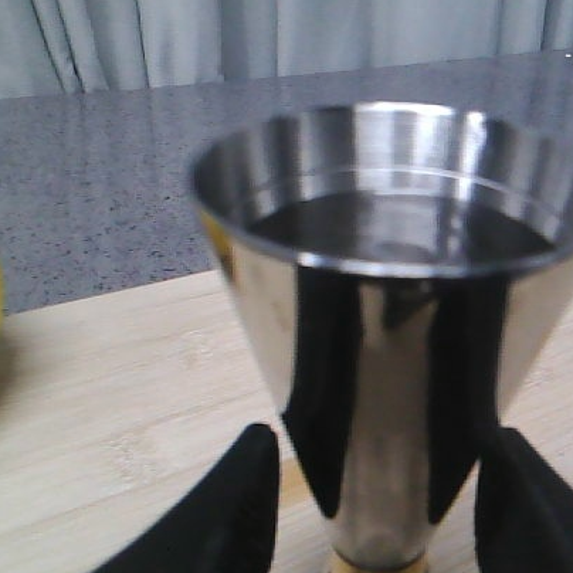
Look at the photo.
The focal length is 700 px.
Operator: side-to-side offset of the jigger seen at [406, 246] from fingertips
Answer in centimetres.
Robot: Right by 0.3 centimeters
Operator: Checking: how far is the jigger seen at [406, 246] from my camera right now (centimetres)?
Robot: 8.5 centimeters
